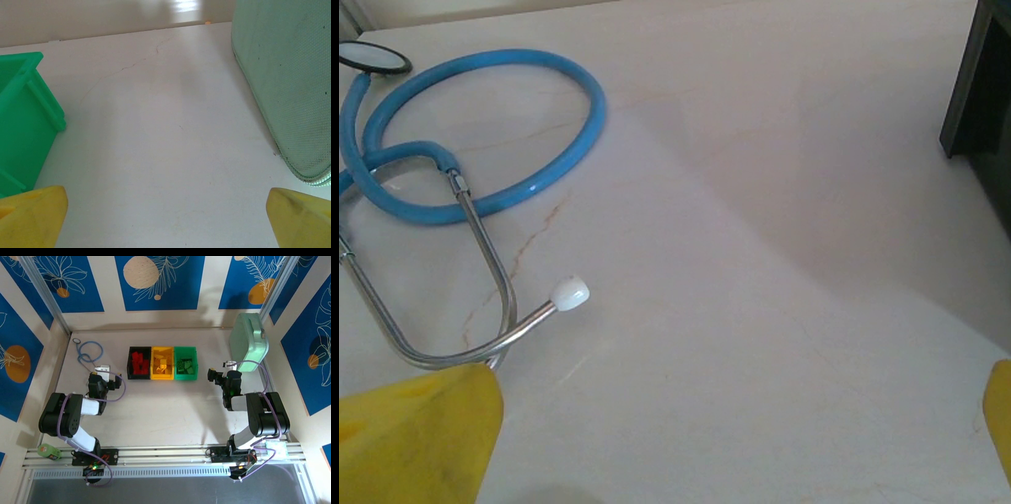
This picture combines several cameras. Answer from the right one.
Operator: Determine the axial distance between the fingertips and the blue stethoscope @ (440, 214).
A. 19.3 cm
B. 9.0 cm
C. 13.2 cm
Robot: C
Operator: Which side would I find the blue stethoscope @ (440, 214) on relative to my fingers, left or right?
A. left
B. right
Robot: A
